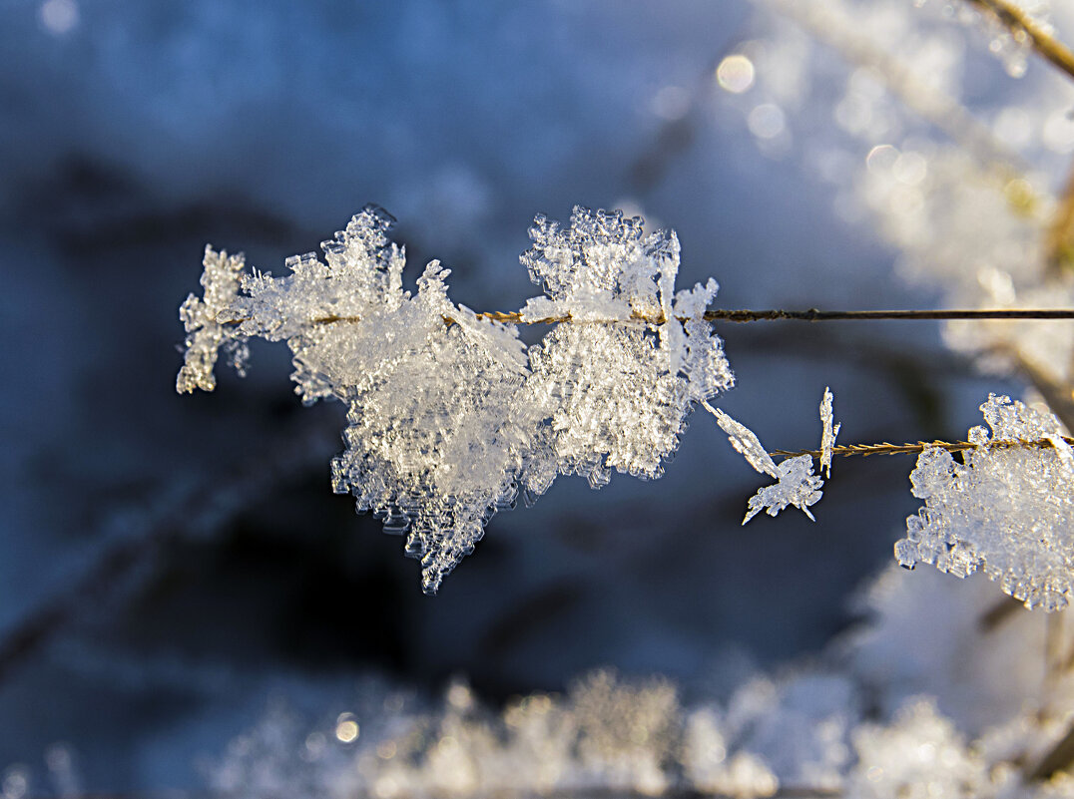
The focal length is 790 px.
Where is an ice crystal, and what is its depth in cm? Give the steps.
Location: (474, 369)
Edges: (186, 361), (732, 378)
Size in the image = sqrt((732 - 186)^2 + (378 - 361)^2) = 546 px
True size ≈ 4.1 cm
Distance from the camera = focal length * true size / size in the image = 790 * 4.1 / 546 = 5.9 cm
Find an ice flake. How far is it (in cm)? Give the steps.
Location: (613, 349)
Edges: (609, 478), (613, 213)
Size in the image = sqrt((613 - 609)^2 + (478 - 213)^2) = 265 px
True size ≈ 2.0 cm
Distance from the camera = focal length * true size / size in the image = 790 * 2.0 / 265 = 6.0 cm
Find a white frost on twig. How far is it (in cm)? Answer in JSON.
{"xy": [827, 433], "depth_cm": 5.7}
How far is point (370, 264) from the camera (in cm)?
6.0
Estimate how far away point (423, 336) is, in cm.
5.9
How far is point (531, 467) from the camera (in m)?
0.06
